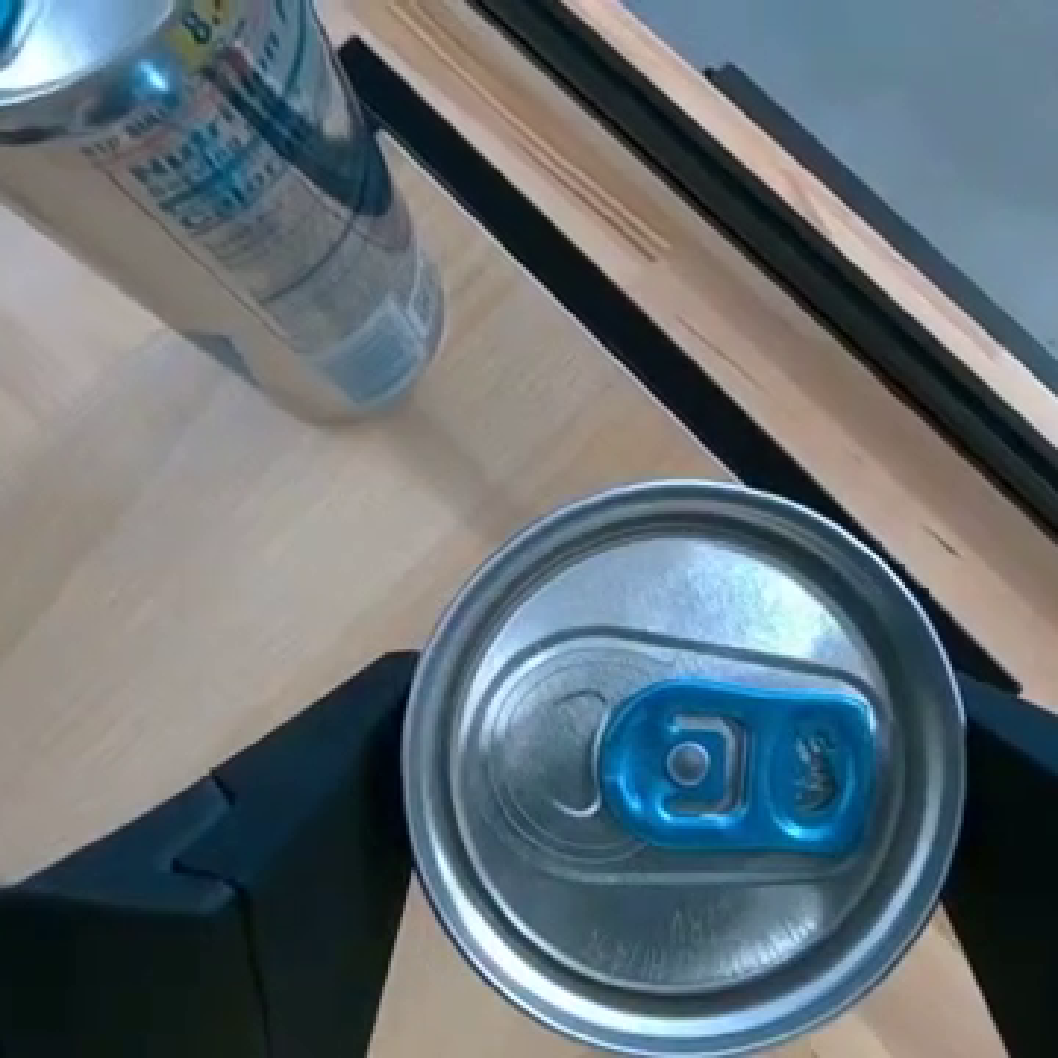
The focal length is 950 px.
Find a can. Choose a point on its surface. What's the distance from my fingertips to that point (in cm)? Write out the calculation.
Where the fingertips would meet: at (686, 690), depth ≈ 10.9 cm
Can: at (683, 750), depth ≈ 8.7 cm
Ahead = object depth − fingertip depth = 8.7 − 10.9 = -2.2 cm
Right of the fingertips ≈ -0.2 cm
Down from the fingertips ≈ 0.2 cm
Distance = √(ahead² + right² + down²) = √((-2.2)² + (-0.2)² + 0.2²) = 2.2 cm
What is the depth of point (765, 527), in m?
0.091
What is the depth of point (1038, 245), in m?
1.265
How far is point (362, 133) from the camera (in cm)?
16.1
